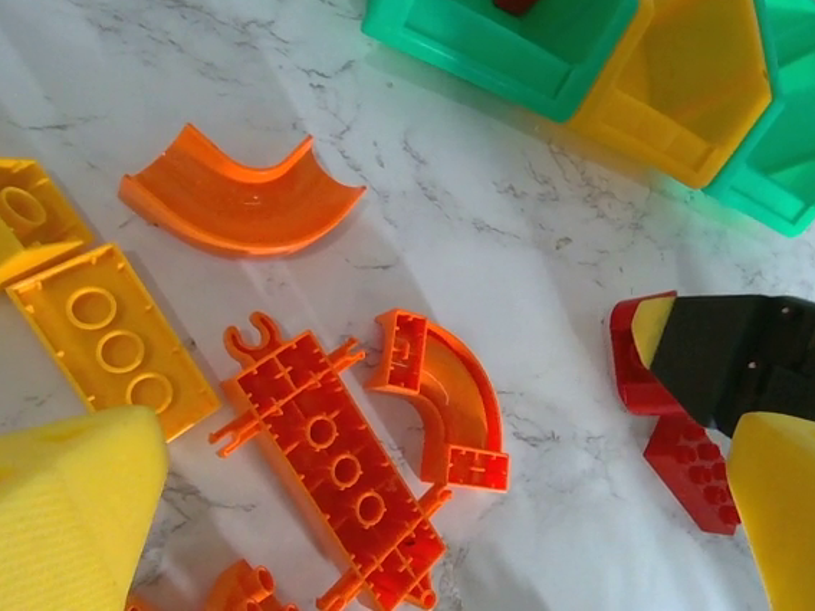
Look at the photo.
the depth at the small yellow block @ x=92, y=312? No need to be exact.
The small yellow block @ x=92, y=312 sits about 17 cm away.

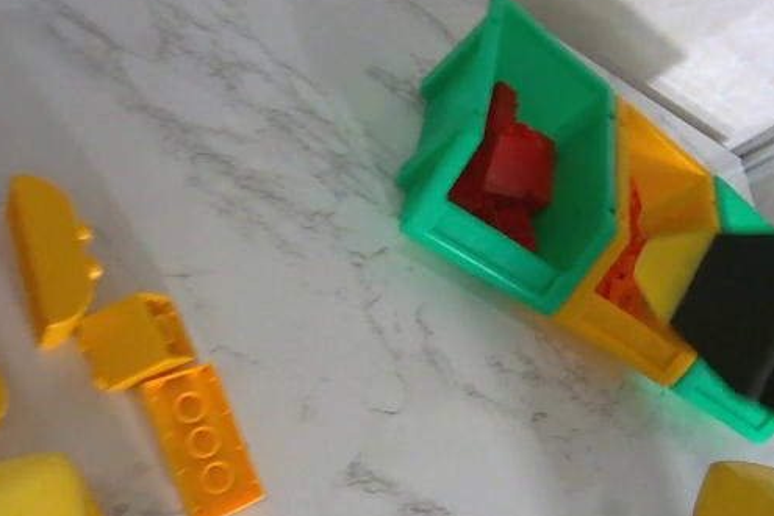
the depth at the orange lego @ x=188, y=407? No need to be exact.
The orange lego @ x=188, y=407 sits about 26 cm away.

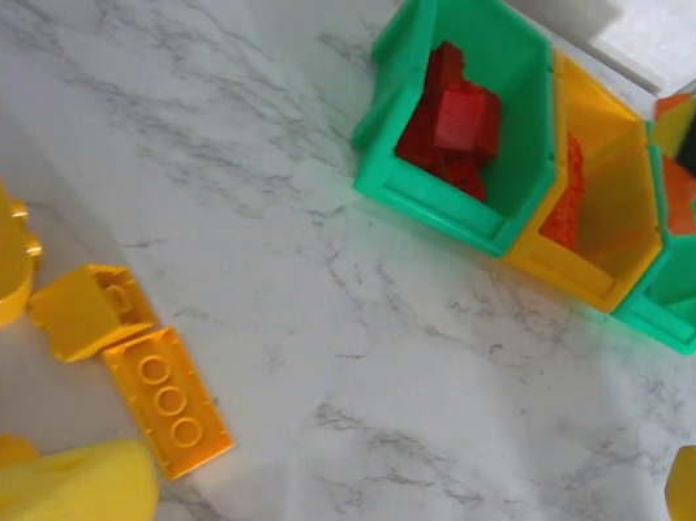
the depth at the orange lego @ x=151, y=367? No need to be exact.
The orange lego @ x=151, y=367 sits about 23 cm away.

